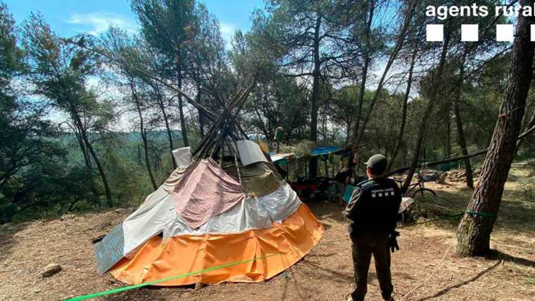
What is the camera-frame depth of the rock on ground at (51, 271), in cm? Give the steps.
Opposite edges: (40, 275), (61, 265)
Actual size across the view ≈ 34.6 cm
Size in the image = √((61 − 40)² + (275 − 265)²) = 23 px
Focal length ≈ 250 px
Distance from the camera = focal length × actual size ÷ size in the image = 250 × 34.6 ÷ 23 = 376.1 cm
